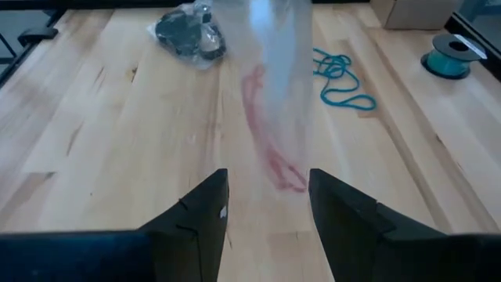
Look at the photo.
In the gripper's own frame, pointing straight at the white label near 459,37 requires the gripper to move up.
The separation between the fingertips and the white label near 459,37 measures 44.1 cm.
